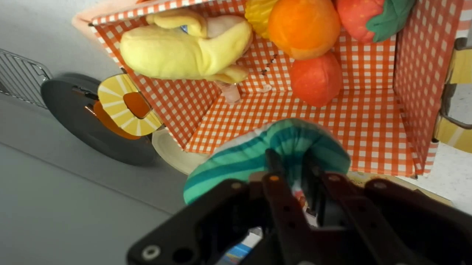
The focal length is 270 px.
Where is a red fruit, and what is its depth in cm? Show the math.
Location: (316, 79)
Edges: (291, 87), (341, 74)
Span in the image = sqrt((341 - 291)**2 + (87 - 74)**2) = 52 px
Actual span ~ 5.0 cm
Distance from the camera = focal length * actual span / span in the image = 270 * 5.0 / 52 = 26.0 cm
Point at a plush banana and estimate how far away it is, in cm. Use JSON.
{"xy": [173, 53], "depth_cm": 23.4}
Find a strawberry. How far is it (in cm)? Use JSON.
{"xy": [363, 16], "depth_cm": 19.1}
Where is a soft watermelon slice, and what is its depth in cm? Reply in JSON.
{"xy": [228, 165], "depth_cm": 17.1}
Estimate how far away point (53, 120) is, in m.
0.678
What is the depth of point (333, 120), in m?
0.284
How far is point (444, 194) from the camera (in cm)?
37.2
